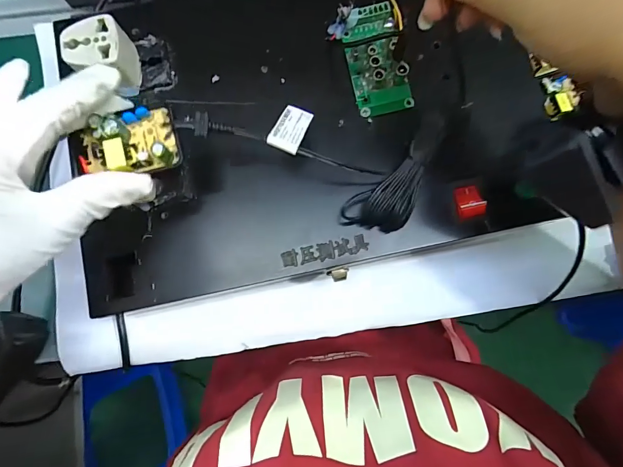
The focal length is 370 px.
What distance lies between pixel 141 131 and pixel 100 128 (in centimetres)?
2.1

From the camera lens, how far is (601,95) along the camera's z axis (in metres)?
0.171

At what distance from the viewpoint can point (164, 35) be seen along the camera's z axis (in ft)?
0.934

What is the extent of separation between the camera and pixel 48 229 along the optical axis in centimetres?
18.7

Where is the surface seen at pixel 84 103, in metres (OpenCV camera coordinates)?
(-0.112, -0.064, 0.184)

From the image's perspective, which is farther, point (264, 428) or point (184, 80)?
point (184, 80)

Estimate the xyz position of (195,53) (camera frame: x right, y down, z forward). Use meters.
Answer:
(-0.089, -0.137, 0.283)

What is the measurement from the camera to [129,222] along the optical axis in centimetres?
25.9

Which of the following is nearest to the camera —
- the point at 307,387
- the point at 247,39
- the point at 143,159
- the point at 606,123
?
the point at 606,123

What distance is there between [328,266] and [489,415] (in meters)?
0.137

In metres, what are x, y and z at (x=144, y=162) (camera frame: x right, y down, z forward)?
(-0.093, -0.040, 0.208)

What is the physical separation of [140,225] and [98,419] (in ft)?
3.206

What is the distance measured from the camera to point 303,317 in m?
0.310

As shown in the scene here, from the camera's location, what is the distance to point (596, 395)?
0.249 meters

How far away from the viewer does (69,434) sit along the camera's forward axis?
57.0 centimetres

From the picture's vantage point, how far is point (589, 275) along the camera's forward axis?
31.5 cm

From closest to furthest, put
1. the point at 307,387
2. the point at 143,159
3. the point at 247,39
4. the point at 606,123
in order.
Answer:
the point at 606,123, the point at 143,159, the point at 307,387, the point at 247,39

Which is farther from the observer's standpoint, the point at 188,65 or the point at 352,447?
the point at 188,65

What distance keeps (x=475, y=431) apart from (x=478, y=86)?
23.3 cm

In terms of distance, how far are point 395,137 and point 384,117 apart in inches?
0.73

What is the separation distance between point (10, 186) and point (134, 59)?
145 millimetres

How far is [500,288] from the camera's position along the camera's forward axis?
0.934 feet
